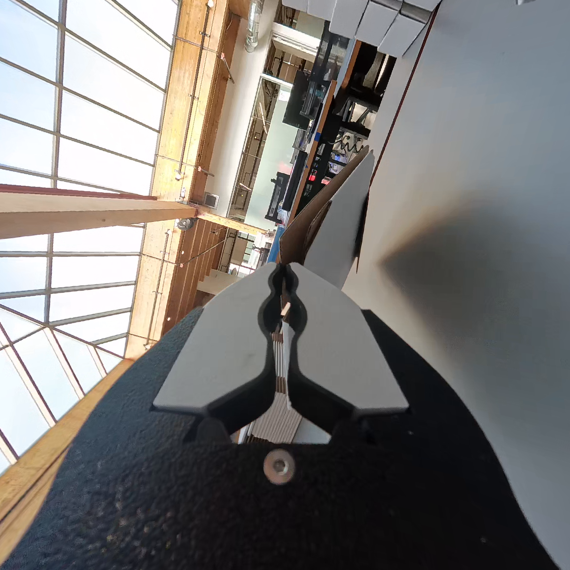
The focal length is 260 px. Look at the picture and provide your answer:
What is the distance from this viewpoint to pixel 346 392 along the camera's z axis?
0.217 feet

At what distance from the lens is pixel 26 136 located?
4385mm

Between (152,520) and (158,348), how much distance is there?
0.04m

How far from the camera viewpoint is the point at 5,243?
15.292ft

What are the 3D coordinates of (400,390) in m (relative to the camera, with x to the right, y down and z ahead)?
(0.030, 0.027, 0.067)

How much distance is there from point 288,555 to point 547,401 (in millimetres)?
151

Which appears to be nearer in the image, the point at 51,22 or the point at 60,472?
the point at 60,472

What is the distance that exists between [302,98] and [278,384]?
463.1 centimetres

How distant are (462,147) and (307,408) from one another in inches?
11.59

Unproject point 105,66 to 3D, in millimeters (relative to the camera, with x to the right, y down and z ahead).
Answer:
(-3359, -4093, 4905)

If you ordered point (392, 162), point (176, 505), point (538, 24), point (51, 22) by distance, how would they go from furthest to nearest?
1. point (51, 22)
2. point (392, 162)
3. point (538, 24)
4. point (176, 505)

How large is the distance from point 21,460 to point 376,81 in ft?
24.45

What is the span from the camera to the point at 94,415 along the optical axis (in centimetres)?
6.1

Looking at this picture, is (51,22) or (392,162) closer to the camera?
(392,162)

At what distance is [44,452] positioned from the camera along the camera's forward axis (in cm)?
469.9

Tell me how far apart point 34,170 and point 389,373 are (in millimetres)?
6727

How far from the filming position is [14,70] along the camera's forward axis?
3993 millimetres

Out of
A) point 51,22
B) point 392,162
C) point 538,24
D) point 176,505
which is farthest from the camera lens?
point 51,22

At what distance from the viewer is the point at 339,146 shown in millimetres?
5013

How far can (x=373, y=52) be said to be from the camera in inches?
59.24

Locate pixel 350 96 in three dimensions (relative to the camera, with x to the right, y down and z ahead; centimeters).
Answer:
(43.5, -125.7, 175.3)

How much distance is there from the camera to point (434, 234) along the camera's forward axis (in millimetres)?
253
